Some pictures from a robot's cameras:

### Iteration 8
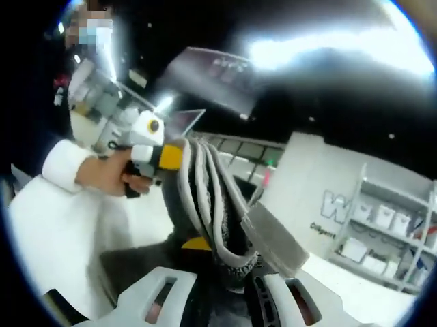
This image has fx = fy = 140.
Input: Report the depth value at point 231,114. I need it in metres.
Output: Close to 0.59 m.
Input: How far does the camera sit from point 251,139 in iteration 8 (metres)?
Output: I'd say 4.39 m.
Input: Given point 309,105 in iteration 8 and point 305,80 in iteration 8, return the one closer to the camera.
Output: Point 305,80 in iteration 8 is nearer the lens.

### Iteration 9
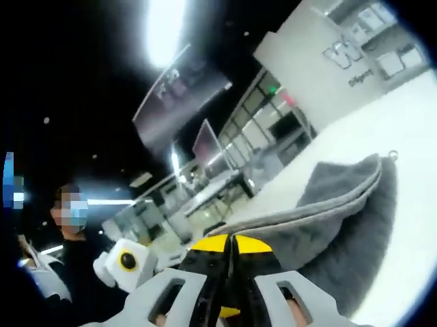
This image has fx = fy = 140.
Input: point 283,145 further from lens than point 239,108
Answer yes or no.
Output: No
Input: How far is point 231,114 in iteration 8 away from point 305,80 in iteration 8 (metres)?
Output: About 2.04 m.

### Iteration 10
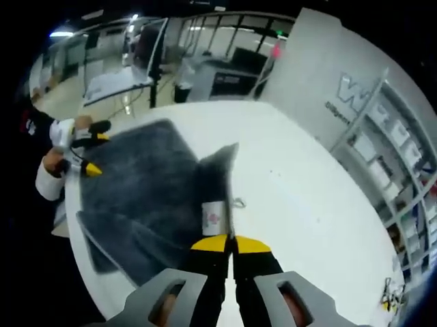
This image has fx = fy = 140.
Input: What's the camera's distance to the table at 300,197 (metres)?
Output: Somewhere near 0.42 m.
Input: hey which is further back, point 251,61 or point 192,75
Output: Point 251,61 is more distant.

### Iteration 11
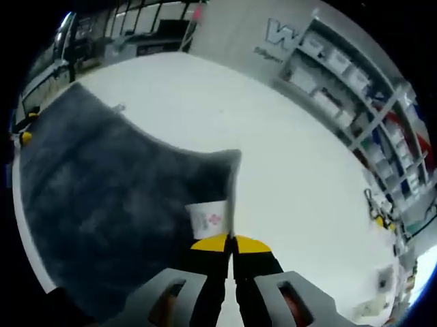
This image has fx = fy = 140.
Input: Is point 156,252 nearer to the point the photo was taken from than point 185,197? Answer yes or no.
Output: Yes
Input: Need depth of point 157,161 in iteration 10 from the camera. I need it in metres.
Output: 0.34 m.
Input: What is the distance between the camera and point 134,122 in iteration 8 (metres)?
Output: Its depth is about 0.19 m.

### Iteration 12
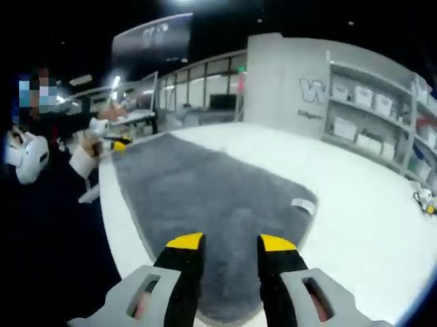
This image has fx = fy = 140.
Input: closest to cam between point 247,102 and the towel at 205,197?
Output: Closer: the towel at 205,197
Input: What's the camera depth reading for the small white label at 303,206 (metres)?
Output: Roughly 0.26 m.
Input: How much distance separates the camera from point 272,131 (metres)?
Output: That's 1.01 m.
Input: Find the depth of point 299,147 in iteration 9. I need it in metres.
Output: I'd say 2.31 m.
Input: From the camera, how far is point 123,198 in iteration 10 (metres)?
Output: 0.25 m, roughly.
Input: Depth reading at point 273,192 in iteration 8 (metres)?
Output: About 2.89 m from the camera.
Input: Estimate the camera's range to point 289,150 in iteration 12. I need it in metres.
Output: Its depth is about 0.59 m.
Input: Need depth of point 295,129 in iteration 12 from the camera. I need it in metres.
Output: Estimated at 2.53 m.
